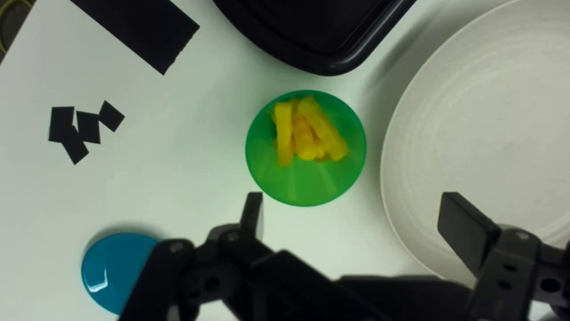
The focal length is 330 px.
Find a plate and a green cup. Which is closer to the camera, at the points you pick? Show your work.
Plate: at (478, 144), depth ≈ 28.7 cm
Green cup: at (305, 184), depth ≈ 24.3 cm
Depths: 24.3 < 28.7
Closer to the camera: green cup
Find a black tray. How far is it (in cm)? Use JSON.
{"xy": [321, 34], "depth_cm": 26.0}
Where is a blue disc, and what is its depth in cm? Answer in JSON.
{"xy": [116, 257], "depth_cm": 31.4}
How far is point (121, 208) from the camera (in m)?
0.308
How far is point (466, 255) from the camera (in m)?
0.135
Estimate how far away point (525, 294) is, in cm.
8.2
